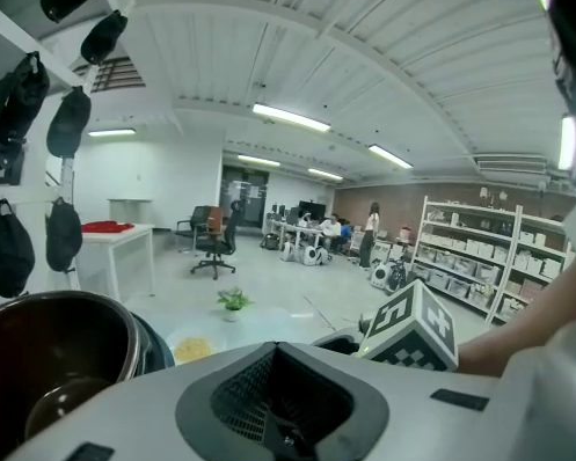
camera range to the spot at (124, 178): 304.1 centimetres
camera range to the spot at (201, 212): 349.9 centimetres
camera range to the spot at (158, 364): 10.0 centimetres
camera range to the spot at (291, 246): 385.4 centimetres
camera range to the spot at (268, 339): 40.7 centimetres
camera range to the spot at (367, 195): 533.1 centimetres
